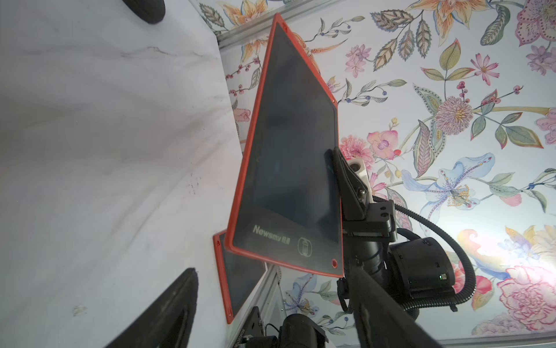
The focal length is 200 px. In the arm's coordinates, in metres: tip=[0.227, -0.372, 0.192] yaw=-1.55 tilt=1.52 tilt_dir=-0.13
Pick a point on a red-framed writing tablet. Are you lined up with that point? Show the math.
Red-framed writing tablet: pixel (288, 169)
Spot straight below the gripper: (14, 325)
Error right in the image: about -0.004 m
Error up in the image: about 0.076 m
Image right, in the arm's axes = (cos(yaw), sin(yaw)) = (cos(-1.55), sin(-1.55)) = (0.021, -1.000)
Image up, in the arm's axes = (-sin(yaw), cos(yaw)) = (1.000, 0.021)
Move = error right * image right + error up * image up = -0.004 * (0.021, -1.000) + 0.076 * (1.000, 0.021) = (0.076, 0.006) m
Goal = tip + move = (0.227, -0.372) + (0.076, 0.006) = (0.303, -0.366) m
Distance to move = sqrt(0.076^2 + 0.006^2) = 0.076 m
Lined up (within 0.02 m)? 0.076 >= 0.02, so no
